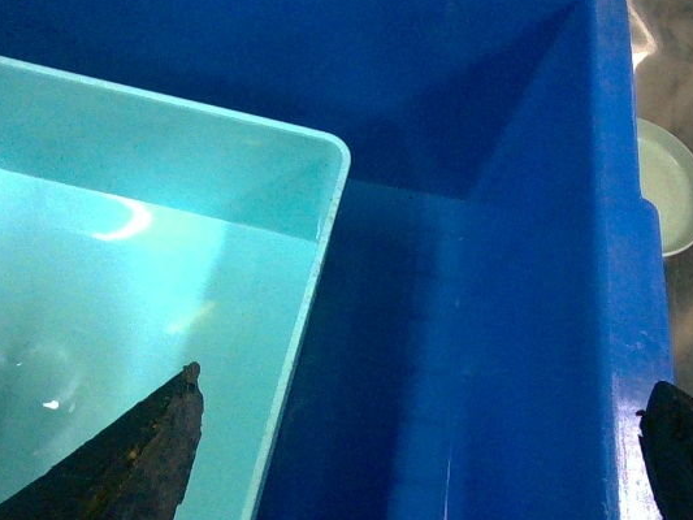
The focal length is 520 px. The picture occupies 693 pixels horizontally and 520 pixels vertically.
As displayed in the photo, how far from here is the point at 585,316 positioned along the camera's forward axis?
6.22 inches

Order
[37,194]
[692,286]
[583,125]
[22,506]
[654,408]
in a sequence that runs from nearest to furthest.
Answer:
1. [22,506]
2. [654,408]
3. [583,125]
4. [37,194]
5. [692,286]

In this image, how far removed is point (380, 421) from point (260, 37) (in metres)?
0.214

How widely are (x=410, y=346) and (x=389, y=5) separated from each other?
188 mm

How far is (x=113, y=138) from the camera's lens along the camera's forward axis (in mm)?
261

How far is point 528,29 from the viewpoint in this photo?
224mm

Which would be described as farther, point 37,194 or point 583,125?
point 37,194

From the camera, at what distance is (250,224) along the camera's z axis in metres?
0.322

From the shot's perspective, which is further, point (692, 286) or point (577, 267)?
point (692, 286)

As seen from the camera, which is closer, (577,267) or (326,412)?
(577,267)

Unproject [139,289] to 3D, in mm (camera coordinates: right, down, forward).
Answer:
(-120, 17, 308)

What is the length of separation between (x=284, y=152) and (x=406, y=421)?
0.167m

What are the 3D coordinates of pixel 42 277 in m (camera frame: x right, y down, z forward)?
(-0.175, 0.010, 0.309)

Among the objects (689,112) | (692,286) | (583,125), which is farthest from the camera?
(689,112)

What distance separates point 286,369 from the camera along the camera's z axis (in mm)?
199

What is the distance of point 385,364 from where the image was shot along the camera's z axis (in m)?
0.313

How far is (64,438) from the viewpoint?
0.903 ft

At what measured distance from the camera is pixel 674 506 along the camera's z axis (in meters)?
0.086

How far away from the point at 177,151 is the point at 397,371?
172mm

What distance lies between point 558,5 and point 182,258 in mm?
236

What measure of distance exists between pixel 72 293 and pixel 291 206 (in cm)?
13.7

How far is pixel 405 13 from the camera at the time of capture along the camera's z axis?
0.229 metres

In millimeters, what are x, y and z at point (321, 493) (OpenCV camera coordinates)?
(-14, 128, 282)
